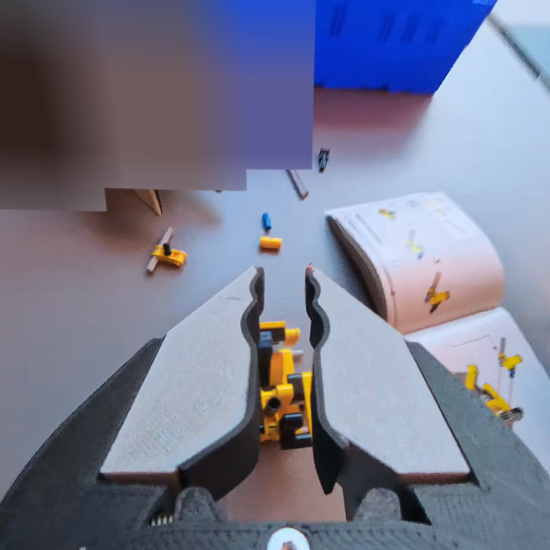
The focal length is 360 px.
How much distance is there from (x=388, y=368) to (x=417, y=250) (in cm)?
19.2

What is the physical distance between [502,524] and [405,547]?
0.02m

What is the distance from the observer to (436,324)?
0.840ft

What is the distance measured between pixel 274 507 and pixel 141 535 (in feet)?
0.54

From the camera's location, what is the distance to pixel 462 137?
38.2cm

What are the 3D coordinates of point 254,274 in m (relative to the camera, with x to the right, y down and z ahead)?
(-0.007, 0.001, 0.127)

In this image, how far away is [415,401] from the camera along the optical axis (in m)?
0.07

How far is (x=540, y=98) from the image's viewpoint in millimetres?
441

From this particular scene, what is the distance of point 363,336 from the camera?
95 mm

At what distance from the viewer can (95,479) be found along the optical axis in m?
0.06

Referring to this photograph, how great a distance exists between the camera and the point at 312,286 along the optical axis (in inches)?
4.79

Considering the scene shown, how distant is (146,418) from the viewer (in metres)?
0.07

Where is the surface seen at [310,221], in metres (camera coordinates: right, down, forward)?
(0.030, -0.041, 0.298)

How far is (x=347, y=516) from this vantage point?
0.18 metres

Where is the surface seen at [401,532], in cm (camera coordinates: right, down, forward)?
(1.8, 3.8, 4.8)
